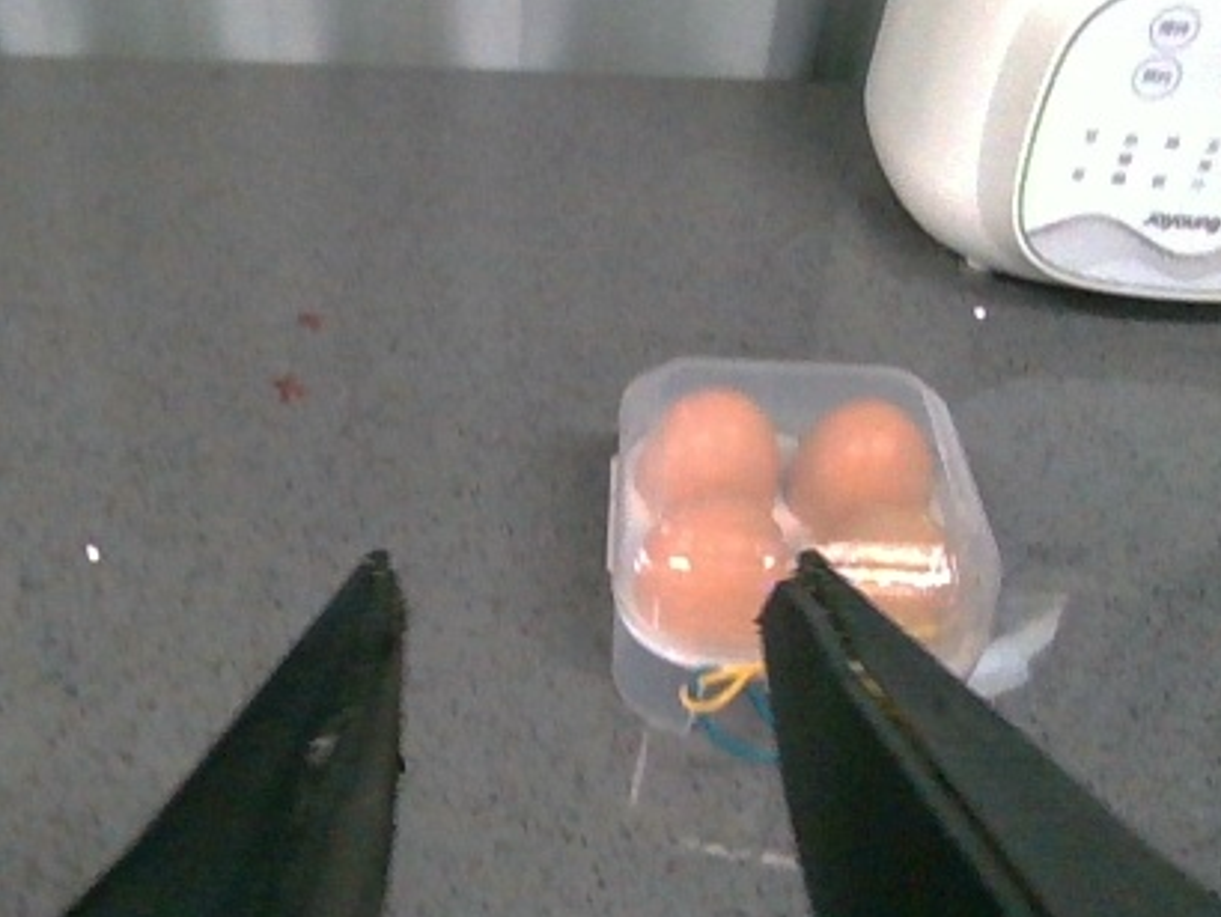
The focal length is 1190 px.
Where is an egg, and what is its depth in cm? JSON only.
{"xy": [865, 459], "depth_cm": 34.3}
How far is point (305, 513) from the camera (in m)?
0.401
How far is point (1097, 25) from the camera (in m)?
0.440
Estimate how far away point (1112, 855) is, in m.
0.065
